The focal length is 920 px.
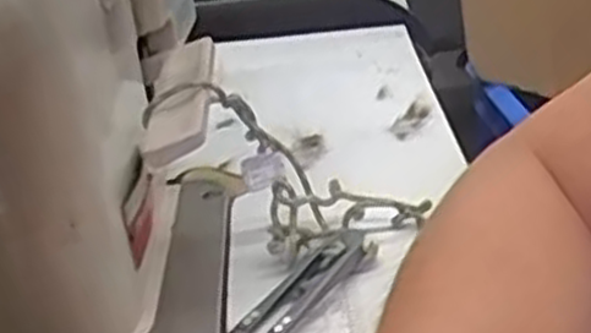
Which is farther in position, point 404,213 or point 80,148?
point 404,213

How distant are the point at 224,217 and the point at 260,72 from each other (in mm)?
193

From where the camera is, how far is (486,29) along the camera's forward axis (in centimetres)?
72.6

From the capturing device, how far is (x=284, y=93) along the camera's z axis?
1.889 feet

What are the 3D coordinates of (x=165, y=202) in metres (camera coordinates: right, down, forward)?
(-0.060, 0.017, 0.439)

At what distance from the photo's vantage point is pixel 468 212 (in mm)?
317

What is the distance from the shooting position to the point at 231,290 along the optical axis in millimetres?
386

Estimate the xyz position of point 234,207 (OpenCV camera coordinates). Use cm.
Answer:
(-2.9, 2.0, 44.8)

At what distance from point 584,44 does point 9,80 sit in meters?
0.603

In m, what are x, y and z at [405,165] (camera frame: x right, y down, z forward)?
(0.059, 0.000, 0.495)

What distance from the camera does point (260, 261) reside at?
402mm

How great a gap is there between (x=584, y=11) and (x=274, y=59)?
30.3cm

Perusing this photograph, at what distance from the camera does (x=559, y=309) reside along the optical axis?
0.274 meters

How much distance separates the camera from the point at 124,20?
411 mm

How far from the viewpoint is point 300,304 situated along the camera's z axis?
0.363 meters

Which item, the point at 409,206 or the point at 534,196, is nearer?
the point at 534,196

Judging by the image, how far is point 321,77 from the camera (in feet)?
1.933

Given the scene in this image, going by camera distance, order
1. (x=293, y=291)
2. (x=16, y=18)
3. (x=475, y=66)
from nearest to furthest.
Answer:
(x=16, y=18), (x=293, y=291), (x=475, y=66)

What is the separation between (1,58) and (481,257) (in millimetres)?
156

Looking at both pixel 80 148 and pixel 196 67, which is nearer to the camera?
pixel 80 148

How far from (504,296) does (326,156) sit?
0.221 m

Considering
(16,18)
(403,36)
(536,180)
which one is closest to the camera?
(16,18)

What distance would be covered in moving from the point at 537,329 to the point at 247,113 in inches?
7.10
